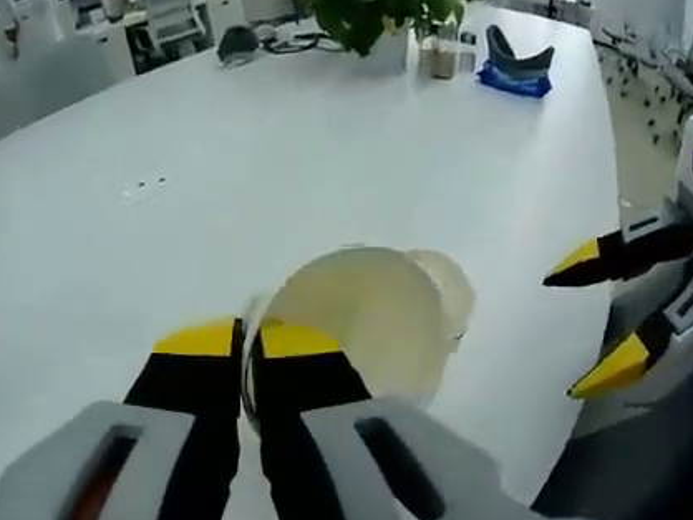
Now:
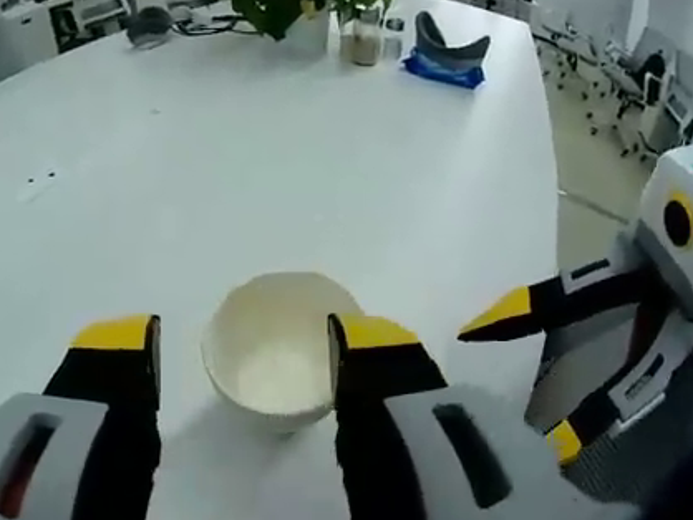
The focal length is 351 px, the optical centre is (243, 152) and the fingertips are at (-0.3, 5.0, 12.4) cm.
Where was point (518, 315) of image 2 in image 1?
[590, 259]
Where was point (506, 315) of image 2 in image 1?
[581, 259]
